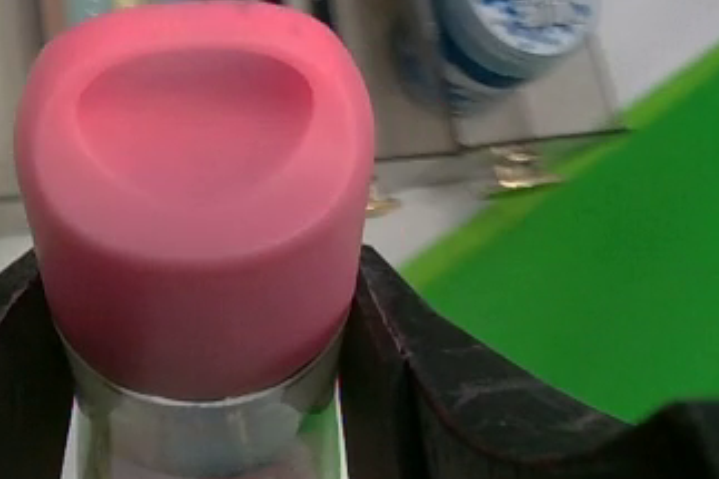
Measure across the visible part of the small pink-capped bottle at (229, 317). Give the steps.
True span ~ 3.7 cm
Endpoints: (54, 317), (343, 317)
Apparent span = 343 - 54 = 289 px
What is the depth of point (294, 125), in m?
0.097
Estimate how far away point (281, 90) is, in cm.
9.9
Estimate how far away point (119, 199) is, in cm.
9.2
